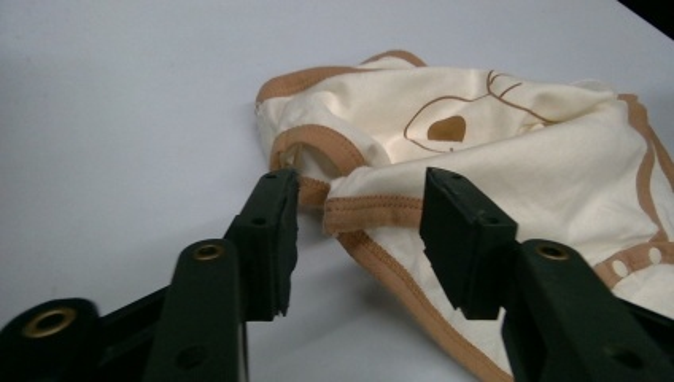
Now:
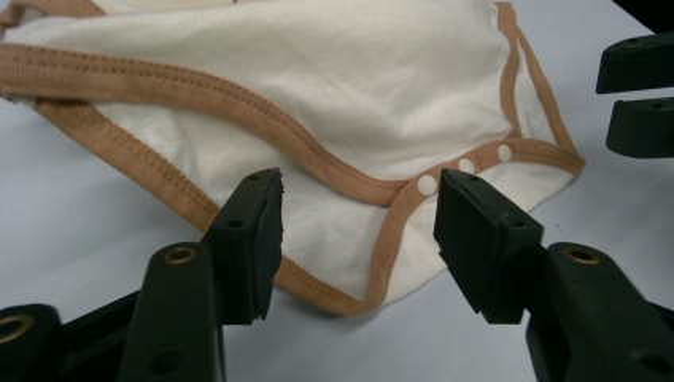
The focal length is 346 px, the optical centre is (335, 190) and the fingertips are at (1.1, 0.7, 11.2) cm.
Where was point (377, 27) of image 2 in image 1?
[565, 158]
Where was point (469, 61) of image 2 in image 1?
[617, 166]
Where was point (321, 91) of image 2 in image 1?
[516, 211]
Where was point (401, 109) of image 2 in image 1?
[568, 218]
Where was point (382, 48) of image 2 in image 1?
[565, 173]
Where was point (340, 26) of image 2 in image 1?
[540, 161]
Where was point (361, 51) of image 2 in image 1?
[551, 178]
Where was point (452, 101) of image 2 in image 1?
[601, 203]
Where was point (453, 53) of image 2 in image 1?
[610, 164]
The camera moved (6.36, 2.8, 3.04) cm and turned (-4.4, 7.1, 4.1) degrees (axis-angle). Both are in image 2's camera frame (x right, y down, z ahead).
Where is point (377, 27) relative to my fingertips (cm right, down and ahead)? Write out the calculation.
Match in image 1: (565, 158)
Lens distortion: small
Without the rotation = (565, 158) rotated by (4.4, -7.1, -4.1) degrees = (506, 120)
Disparity in x = 506 - 377 = 129 px
Pixels from centre = 506 - 335 = 171 px
Depth = (focal length · move right - pixels from centre · move ahead) / disparity = (346 · 6.36 - 171 · 3.04) / 129 = (2200.56 - 519.84) / 129 = 1680.72 / 129 = 13.0 cm
Right of the camera = (x - centre x) · depth / focal length = (377 - 335) · 13.0 / 346 = 1.6 cm
Down from the camera = (y - centre y) · depth / focal length = (27 - 190) · 13.0 / 346 = -6.1 cm
Offset = (right, down, depth) - fingertips = (1.6, -6.1, 13.0) - (1.1, 0.7, 11.2) = (0.5, -6.8, 1.8) cm
Between the fingers? no
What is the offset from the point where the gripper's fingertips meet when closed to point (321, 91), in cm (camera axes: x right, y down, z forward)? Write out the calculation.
Match in image 1: (516, 211)
Lens distortion: small
Without the rotation = (516, 211) rotated by (4.4, -7.1, -4.1) degrees = (464, 173)
Disparity in x = 464 - 321 = 143 px
Pixels from centre = 464 - 335 = 129 px
Depth = (focal length · move right - pixels from centre · move ahead) / disparity = (346 · 6.36 - 129 · 3.04) / 143 = (2200.56 - 392.16) / 143 = 1808.4 / 143 = 12.6 cm
Right of the camera = (x - centre x) · depth / focal length = (321 - 335) · 12.6 / 346 = -0.5 cm
Down from the camera = (y - centre y) · depth / focal length = (91 - 190) · 12.6 / 346 = -3.6 cm
Offset = (right, down, depth) - fingertips = (-0.5, -3.6, 12.6) - (1.1, 0.7, 11.2) = (-1.6, -4.3, 1.4) cm
Between the fingers? no
